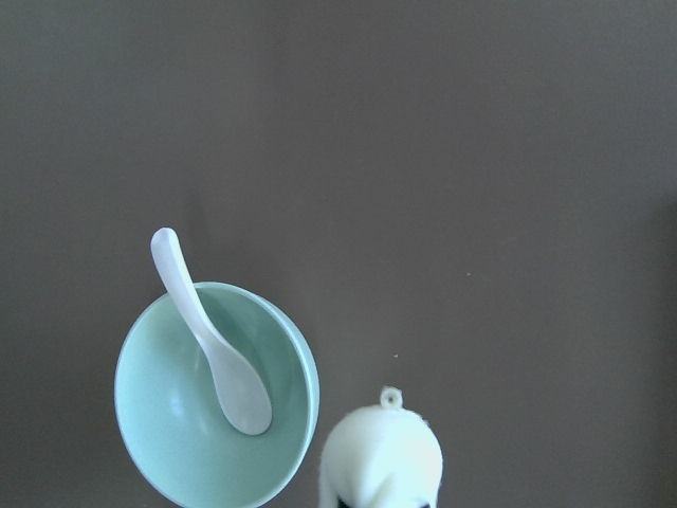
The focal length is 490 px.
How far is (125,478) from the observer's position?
1.198ft

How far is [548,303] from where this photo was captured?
0.28m

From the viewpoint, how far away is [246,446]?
31.7cm

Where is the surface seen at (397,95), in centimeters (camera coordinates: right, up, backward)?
(3.7, 10.2, -31.8)

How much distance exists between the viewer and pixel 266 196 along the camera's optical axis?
34.2 cm

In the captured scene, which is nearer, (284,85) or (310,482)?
(310,482)

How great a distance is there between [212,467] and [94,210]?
0.721ft

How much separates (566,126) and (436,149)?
0.248 feet

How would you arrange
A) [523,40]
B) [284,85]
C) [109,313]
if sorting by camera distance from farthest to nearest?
[109,313], [284,85], [523,40]

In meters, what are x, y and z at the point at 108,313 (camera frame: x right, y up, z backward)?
(-0.179, -0.047, -0.378)

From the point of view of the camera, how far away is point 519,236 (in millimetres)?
291

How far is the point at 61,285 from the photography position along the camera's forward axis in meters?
0.39

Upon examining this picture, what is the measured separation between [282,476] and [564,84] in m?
0.28

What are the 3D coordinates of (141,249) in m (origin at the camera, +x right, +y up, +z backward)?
(-0.151, 0.002, -0.372)

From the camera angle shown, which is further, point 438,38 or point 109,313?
point 109,313

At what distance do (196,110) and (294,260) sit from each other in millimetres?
139

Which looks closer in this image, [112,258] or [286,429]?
[286,429]

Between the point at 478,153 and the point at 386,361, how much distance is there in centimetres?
14.1

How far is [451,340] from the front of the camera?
0.30 m

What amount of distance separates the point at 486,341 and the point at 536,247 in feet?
0.21

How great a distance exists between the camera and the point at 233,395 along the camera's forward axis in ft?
1.05

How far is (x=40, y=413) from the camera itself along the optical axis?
39.3 centimetres

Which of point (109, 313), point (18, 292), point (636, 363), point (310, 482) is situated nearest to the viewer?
point (636, 363)
